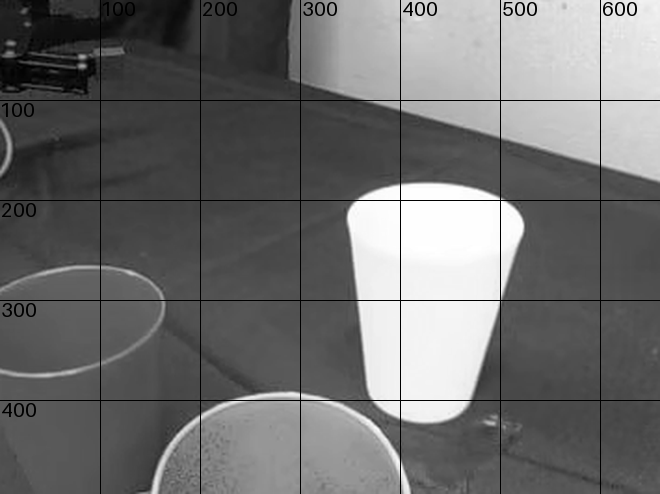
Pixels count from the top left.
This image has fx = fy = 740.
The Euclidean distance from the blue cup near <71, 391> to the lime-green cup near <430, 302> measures 5.0 inches.
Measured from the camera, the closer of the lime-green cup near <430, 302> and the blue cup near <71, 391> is the blue cup.
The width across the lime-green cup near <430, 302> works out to 2.0 inches.
